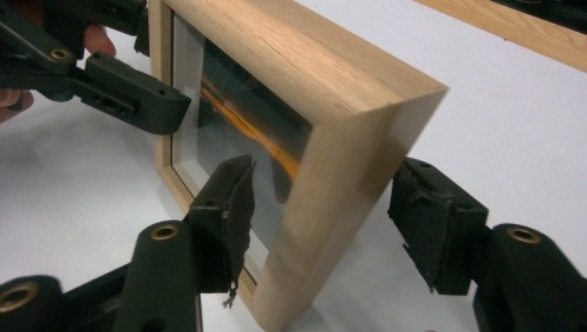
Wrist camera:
Input: Which one is closer up, the spot at x=422, y=33 or the spot at x=460, y=269?
Output: Closer: the spot at x=460, y=269
Input: Work out which of the spot at x=128, y=139 and the spot at x=202, y=90 is closer to the camera.
Output: the spot at x=202, y=90
Input: Say the depth of the spot at x=176, y=154.
Output: The spot at x=176, y=154 sits about 6.6 inches away.
Input: How far from the camera would you say the spot at x=125, y=53 is?
Output: The depth is 11.2 inches.
Input: I'd like the distance from the camera to the spot at x=471, y=67.
Output: It's roughly 9.8 inches from the lens.
Input: Using depth, how far is the spot at x=128, y=139 from the spot at x=460, y=269?
Output: The distance is about 8.8 inches.
